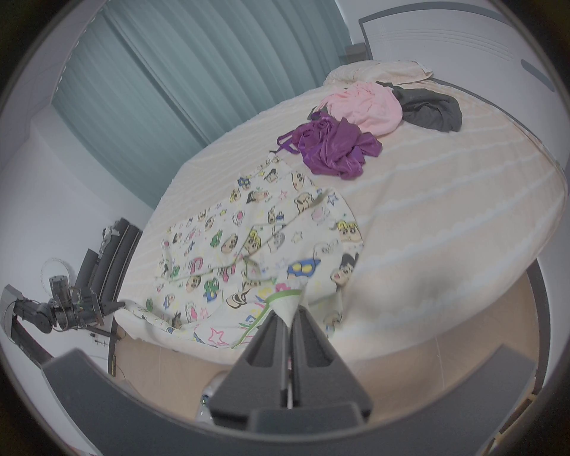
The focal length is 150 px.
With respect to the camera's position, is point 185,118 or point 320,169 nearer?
point 320,169

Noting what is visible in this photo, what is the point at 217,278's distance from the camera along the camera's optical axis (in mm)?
294

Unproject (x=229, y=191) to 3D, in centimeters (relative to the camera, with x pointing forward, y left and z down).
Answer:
(47.9, 18.0, -12.1)

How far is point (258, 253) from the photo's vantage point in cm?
27.9

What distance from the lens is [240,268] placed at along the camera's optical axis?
279 mm

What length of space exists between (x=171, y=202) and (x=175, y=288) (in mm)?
675

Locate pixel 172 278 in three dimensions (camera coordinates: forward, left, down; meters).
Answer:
(0.358, 0.310, 0.140)

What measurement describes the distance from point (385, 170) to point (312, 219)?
18.1cm

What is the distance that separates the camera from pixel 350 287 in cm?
18.8

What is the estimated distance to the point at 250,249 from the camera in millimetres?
293

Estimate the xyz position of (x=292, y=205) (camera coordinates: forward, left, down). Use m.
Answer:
(0.310, -0.015, -0.046)

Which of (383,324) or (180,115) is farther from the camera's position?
(180,115)

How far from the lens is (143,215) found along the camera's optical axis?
1874 millimetres

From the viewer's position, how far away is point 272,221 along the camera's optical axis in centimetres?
31.2

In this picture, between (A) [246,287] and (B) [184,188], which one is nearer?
(A) [246,287]

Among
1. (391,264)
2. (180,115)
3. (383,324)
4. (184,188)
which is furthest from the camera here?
(180,115)

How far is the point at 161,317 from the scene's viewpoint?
303 millimetres

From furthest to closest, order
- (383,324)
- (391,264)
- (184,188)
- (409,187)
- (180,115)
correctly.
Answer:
(180,115) → (184,188) → (409,187) → (391,264) → (383,324)

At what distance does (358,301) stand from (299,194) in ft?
0.733

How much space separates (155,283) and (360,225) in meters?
0.591

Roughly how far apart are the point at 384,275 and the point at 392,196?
0.454ft

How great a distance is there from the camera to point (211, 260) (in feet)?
1.072

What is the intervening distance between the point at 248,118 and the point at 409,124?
1431mm
